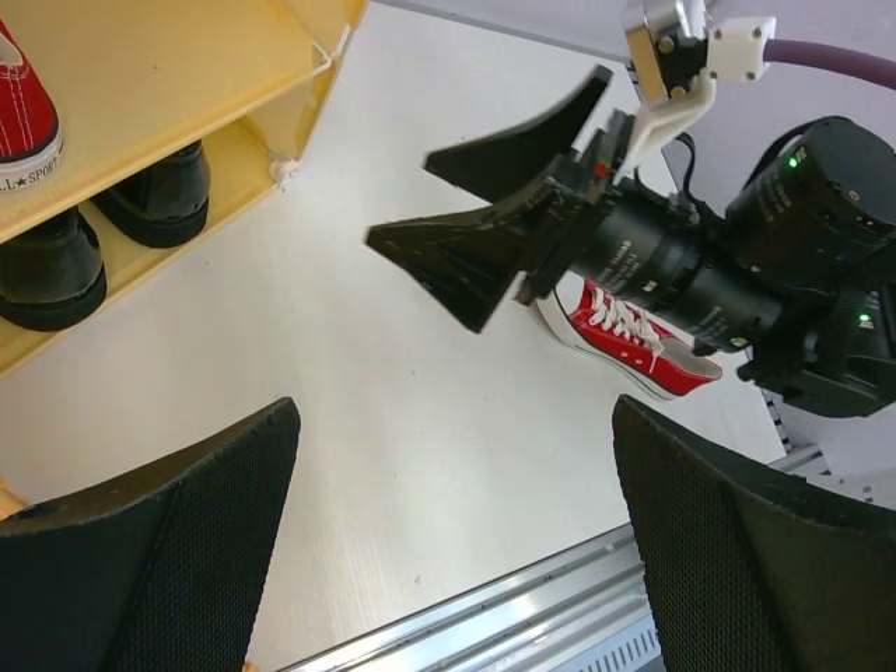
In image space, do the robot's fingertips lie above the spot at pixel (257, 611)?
yes
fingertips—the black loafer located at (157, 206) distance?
37.4 cm
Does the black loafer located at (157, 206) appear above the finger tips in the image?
yes
